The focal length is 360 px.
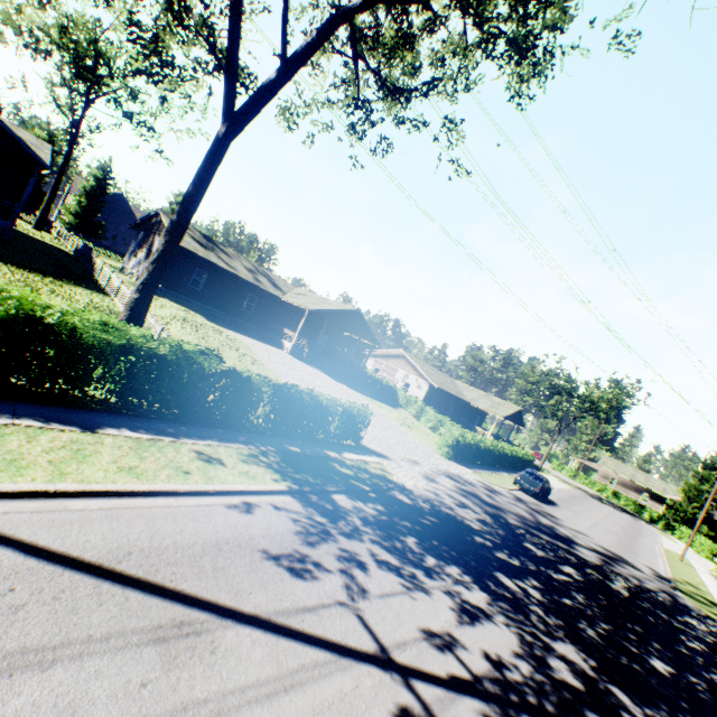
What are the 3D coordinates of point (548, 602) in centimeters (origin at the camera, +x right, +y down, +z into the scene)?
(524, 673, 990)

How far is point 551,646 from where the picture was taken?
7797 millimetres

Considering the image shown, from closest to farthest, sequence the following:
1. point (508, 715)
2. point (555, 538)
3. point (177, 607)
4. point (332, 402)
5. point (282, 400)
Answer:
point (177, 607) → point (508, 715) → point (282, 400) → point (332, 402) → point (555, 538)

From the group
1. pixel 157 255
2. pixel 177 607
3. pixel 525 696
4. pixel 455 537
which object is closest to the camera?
pixel 177 607

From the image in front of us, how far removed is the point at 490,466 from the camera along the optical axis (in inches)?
1200

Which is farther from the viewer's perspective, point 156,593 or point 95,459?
point 95,459

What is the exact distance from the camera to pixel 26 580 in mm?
4105

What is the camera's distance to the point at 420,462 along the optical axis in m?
19.8

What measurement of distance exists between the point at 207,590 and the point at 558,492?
129ft

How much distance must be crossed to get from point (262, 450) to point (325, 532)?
3.62 metres

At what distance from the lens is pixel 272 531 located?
23.7ft

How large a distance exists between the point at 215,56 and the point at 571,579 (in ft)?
67.2

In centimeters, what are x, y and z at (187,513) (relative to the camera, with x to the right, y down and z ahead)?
(-313, 285, 657)

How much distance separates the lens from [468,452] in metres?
26.3

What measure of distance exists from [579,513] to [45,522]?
33773 mm

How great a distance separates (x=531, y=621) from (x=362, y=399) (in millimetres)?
21623

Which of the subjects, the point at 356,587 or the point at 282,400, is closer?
the point at 356,587

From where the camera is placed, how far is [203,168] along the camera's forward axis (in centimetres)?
1055

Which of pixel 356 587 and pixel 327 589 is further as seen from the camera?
pixel 356 587

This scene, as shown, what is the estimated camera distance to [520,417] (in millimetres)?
50062

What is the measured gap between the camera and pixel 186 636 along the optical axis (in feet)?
14.2

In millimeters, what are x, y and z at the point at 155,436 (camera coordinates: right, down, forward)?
(-4892, 1873, 8625)

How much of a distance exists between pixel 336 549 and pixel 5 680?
5.35 metres
